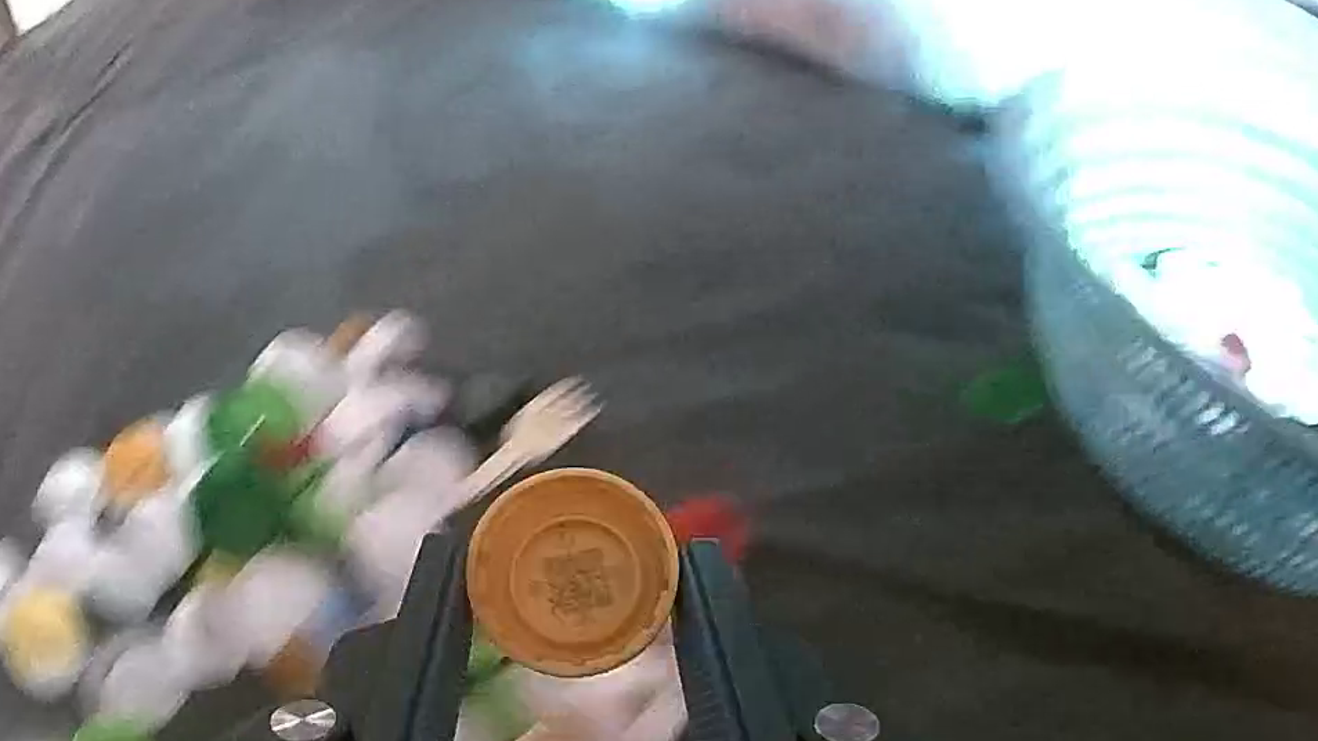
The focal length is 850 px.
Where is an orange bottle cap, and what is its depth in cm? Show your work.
Location: (573, 589)
Edges: (465, 573), (676, 573)
Size in pixels = 676 − 465 = 211 px
True size ≈ 2.9 cm
Distance from the camera = focal length × true size ÷ size in pixels = 850 × 2.9 ÷ 211 = 11.7 cm
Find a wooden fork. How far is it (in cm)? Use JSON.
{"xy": [538, 437], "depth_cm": 34.0}
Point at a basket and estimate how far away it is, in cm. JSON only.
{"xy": [1257, 409], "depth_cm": 19.8}
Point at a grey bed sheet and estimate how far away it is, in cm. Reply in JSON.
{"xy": [441, 188], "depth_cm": 51.5}
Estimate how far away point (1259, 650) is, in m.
0.23
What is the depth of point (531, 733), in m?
0.22
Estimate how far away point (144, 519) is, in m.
0.29
